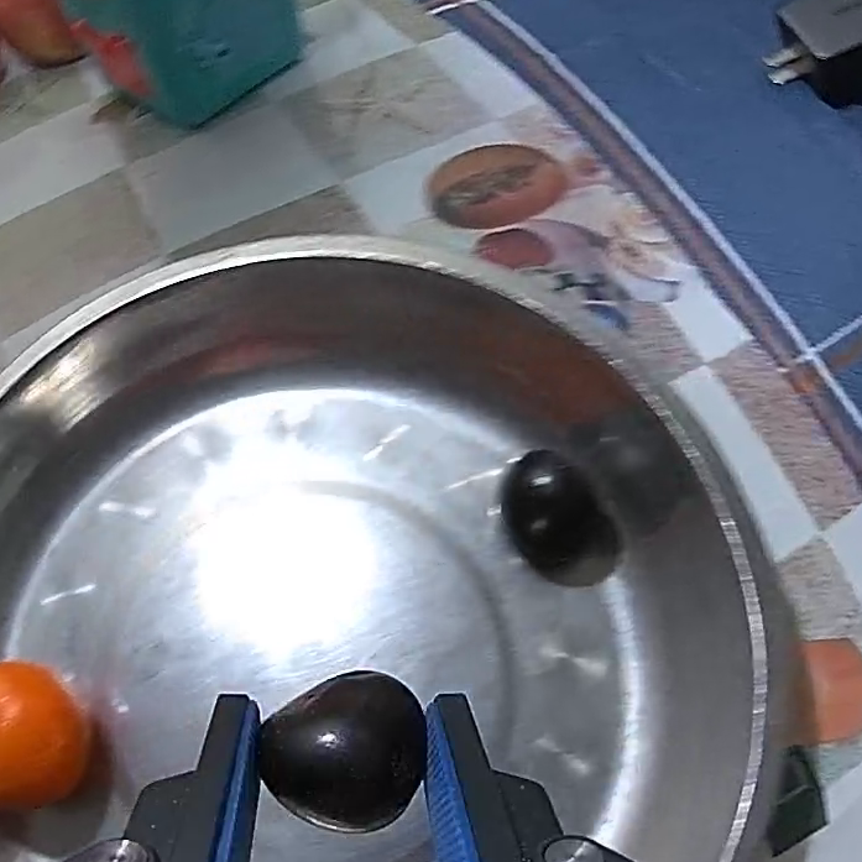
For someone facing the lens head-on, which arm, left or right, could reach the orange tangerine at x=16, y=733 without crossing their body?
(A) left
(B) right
(B) right
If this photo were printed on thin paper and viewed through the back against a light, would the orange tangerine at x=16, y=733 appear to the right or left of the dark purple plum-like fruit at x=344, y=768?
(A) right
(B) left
(A) right
